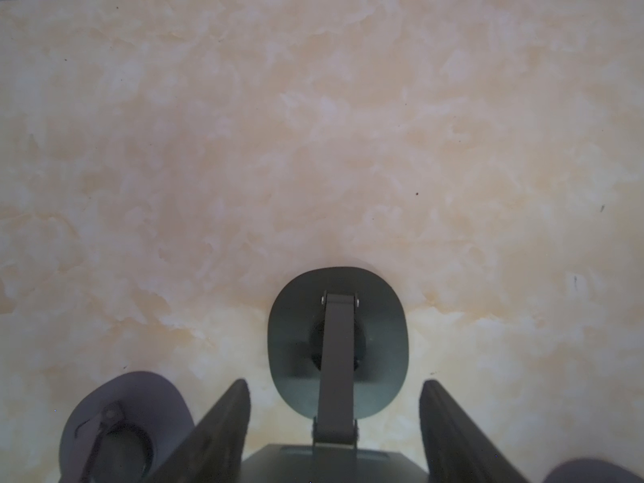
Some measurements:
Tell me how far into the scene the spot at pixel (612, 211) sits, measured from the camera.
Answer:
About 159mm
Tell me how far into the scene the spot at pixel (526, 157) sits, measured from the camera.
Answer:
About 170mm
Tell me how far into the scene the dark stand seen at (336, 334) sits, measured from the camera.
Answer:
About 132mm
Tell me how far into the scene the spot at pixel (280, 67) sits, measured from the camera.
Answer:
About 196mm
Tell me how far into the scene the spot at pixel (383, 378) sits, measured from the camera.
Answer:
About 153mm
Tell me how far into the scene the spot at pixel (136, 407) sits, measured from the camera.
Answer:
About 168mm
